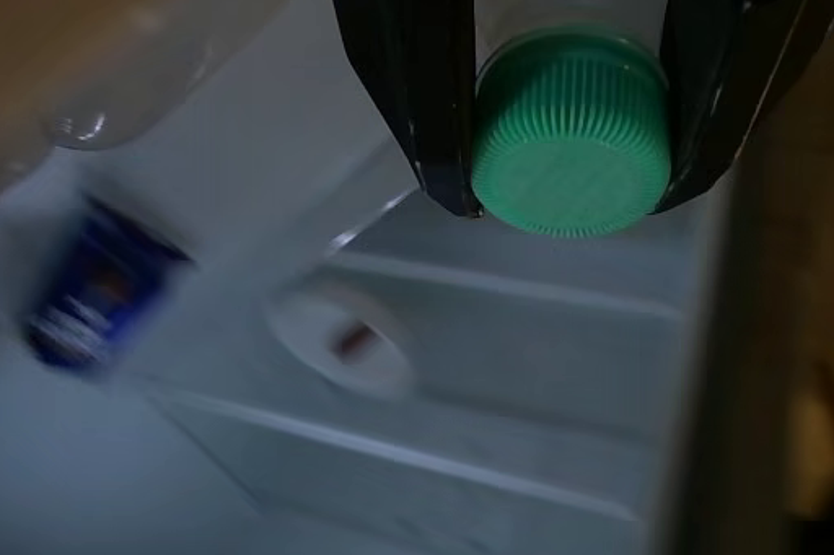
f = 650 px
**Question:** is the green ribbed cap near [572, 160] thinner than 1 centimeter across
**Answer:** No.

